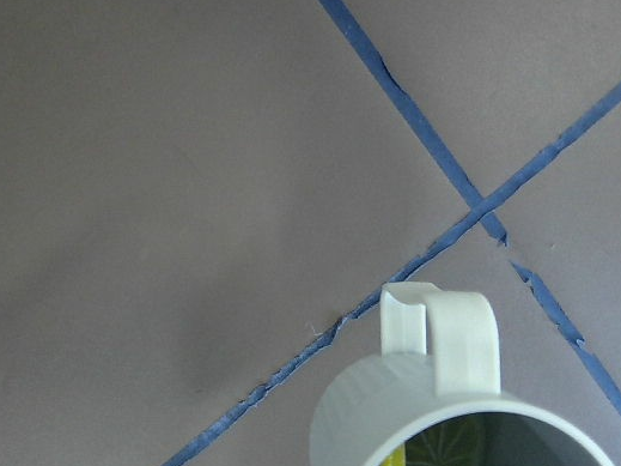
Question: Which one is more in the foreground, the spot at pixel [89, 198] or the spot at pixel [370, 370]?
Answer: The spot at pixel [370, 370], by the look of it.

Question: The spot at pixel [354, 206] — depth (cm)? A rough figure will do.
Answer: That's 33 cm.

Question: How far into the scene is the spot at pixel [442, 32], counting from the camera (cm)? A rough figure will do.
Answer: The spot at pixel [442, 32] sits about 32 cm away.

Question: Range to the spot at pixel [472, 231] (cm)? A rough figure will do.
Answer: Estimated at 35 cm.

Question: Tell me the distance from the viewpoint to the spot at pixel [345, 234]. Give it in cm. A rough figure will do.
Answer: Approximately 33 cm.

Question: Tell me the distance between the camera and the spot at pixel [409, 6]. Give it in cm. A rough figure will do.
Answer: It's roughly 31 cm from the lens.

